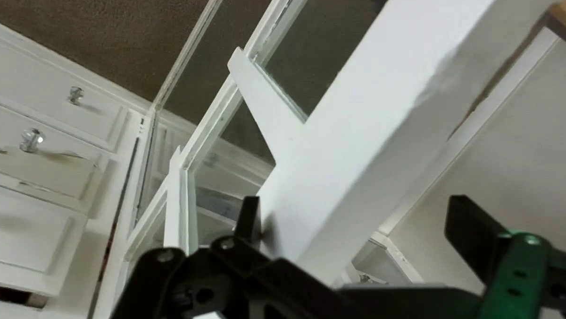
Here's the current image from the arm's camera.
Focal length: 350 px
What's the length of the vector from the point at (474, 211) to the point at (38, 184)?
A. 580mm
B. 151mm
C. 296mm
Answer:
A.
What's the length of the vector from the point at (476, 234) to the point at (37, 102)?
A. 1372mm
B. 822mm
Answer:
B.
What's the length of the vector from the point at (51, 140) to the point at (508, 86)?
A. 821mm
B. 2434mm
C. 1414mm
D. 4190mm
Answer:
C.
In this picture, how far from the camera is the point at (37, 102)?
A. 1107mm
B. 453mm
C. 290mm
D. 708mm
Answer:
D.
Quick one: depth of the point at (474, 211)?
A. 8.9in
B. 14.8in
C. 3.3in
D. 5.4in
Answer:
D.
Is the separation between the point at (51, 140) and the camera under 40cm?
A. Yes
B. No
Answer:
B.
